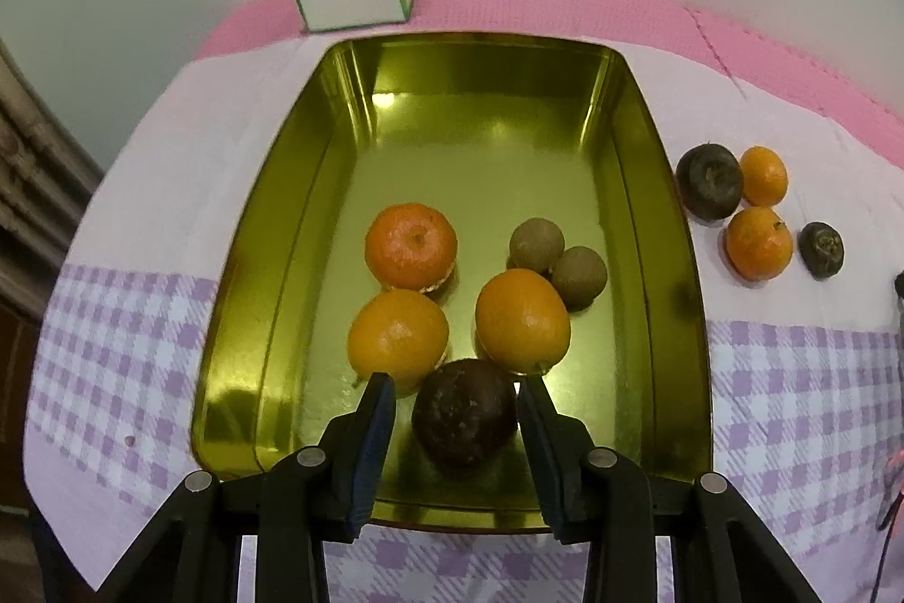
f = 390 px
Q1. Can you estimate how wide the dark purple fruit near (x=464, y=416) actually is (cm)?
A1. 3.9 cm

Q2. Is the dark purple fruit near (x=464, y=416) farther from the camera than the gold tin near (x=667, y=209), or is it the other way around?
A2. The gold tin

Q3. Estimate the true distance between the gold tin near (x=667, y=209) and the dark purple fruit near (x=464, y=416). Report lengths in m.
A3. 0.115 m

